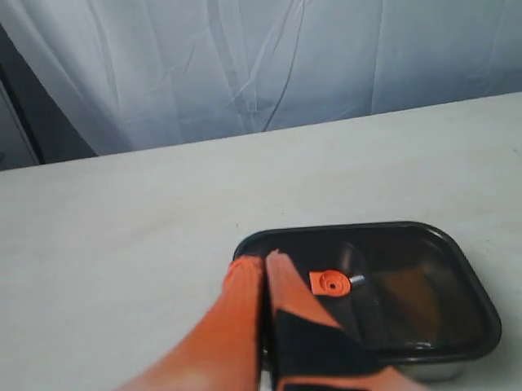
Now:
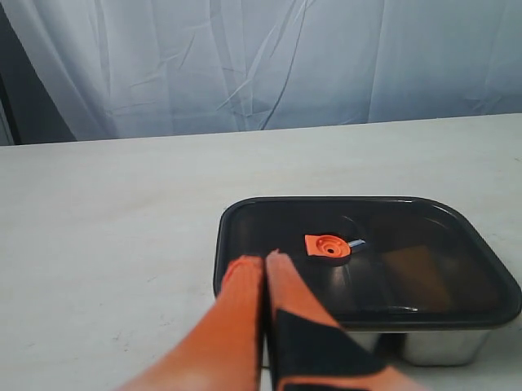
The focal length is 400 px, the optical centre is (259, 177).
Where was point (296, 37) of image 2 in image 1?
[296, 36]
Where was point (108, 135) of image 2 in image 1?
[122, 145]
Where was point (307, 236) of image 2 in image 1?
[311, 273]
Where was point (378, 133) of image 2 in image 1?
[380, 127]
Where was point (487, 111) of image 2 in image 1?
[491, 88]
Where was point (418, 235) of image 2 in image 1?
[414, 256]
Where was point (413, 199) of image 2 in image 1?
[407, 224]
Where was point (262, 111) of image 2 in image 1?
[266, 107]
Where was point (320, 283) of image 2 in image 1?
hidden
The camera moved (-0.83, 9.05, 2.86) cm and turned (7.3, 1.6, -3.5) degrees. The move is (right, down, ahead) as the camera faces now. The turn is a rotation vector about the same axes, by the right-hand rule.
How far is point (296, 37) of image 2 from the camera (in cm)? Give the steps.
Same point in image 1: (296, 36)
Lens distortion: small
Without the rotation = (296, 36) rotated by (-7.3, -1.6, 3.5) degrees = (290, 93)
Shift in y = 93 − 37 = 56 px
Pixels from centre = 93 − 177 = -84 px
Depth = (focal length × move down − pixels from centre × move ahead) / shift = (400 × 9.05 − (-84) × 2.86) / 56 = (3620 − (-240.24)) / 56 = 3860.24 / 56 = 68.9 cm
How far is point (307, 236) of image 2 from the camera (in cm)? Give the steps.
Same point in image 1: (311, 273)
Lens distortion: small
Without the rotation = (311, 273) rotated by (-7.3, -1.6, 3.5) degrees = (294, 331)
Shift in y = 331 − 236 = 95 px
Pixels from centre = 331 − 177 = 154 px
Depth = (focal length × move down − pixels from centre × move ahead) / shift = (400 × 9.05 − 154 × 2.86) / 95 = (3620 − 440.44) / 95 = 3179.56 / 95 = 33.5 cm
